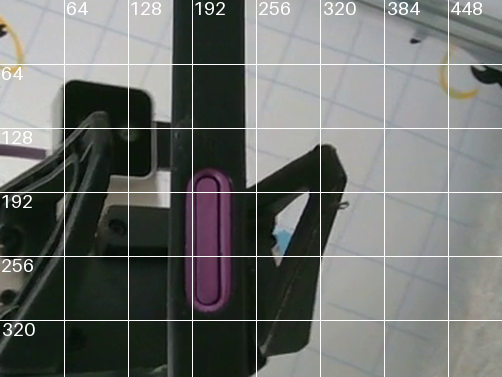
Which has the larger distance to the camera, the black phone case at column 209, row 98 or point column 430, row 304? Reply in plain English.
Between point column 430, row 304 and the black phone case at column 209, row 98, the one that lies farther from the camera is point column 430, row 304.
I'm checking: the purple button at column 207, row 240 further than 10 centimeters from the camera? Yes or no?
no
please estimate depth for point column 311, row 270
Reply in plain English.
From the lens, point column 311, row 270 is about 17.6 centimeters away.
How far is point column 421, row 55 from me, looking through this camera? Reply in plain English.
The picture puts point column 421, row 55 at a depth of 74.5 centimeters.
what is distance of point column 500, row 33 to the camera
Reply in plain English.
The z-distance from the camera to point column 500, row 33 is 72.5 centimeters.
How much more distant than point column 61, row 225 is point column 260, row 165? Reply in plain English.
The depth gap between point column 61, row 225 and the farther point column 260, row 165 is 56.9 centimeters.
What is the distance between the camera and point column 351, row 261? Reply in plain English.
Measured from the camera, point column 351, row 261 is 70.5 centimeters away.
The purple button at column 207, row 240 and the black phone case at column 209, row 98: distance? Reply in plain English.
Straight-line distance, the purple button at column 207, row 240 to the black phone case at column 209, row 98: 2.2 centimeters.
